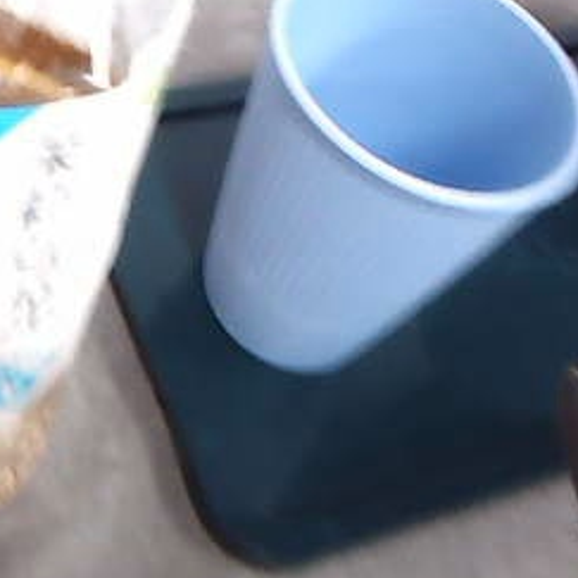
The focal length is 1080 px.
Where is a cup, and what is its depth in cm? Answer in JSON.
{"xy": [417, 117], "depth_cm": 31.6}
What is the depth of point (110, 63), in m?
0.167
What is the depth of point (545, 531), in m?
0.322
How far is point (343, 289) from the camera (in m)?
0.288
